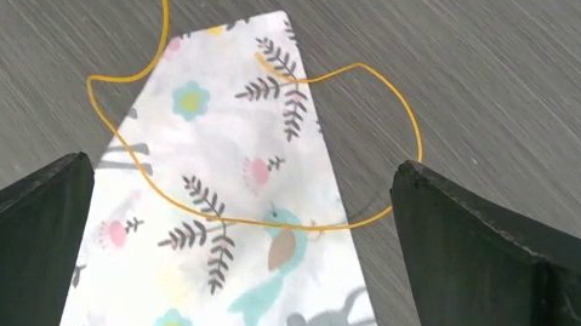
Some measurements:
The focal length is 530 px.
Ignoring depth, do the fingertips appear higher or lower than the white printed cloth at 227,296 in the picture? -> Higher.
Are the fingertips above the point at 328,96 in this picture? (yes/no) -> No.
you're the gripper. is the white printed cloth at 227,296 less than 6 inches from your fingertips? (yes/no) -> No.
